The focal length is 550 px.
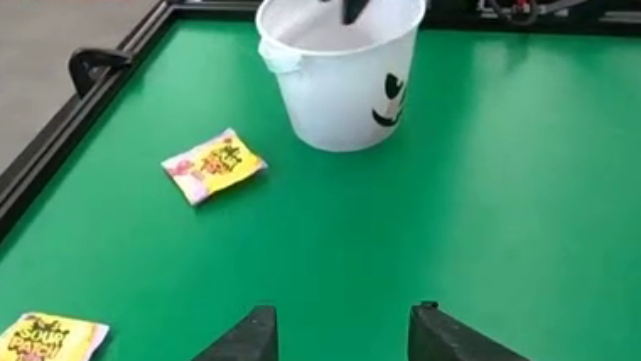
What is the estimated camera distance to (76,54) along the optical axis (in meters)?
0.65

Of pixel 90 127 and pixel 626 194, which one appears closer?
pixel 626 194

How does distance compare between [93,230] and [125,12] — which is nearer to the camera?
[93,230]

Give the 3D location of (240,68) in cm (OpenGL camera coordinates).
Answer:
(-9.5, 13.0, -65.0)

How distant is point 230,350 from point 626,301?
0.39m

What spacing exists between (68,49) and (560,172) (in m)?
2.49

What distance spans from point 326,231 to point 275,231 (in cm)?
4.3

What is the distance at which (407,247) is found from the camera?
1.440 feet

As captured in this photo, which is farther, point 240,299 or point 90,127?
point 90,127

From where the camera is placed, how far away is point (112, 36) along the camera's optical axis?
2.54m

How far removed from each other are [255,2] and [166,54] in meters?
0.14

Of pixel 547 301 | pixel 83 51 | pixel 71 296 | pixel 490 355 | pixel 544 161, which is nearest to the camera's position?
pixel 490 355

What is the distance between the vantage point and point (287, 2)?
0.53 meters

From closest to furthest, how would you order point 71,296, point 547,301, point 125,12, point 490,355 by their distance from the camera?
point 490,355 < point 547,301 < point 71,296 < point 125,12

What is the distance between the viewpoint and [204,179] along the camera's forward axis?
0.51 m

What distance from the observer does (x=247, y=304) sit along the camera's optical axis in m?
0.41

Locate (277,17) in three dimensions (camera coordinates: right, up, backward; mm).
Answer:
(-41, 148, -517)

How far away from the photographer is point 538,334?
0.38 metres

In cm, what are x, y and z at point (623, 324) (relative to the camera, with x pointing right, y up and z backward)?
(20.8, -9.9, -37.5)

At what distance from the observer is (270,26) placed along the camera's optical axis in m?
0.51

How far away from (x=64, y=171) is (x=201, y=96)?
0.17m

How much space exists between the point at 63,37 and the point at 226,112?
7.745 feet

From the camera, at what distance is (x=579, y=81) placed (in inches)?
22.64
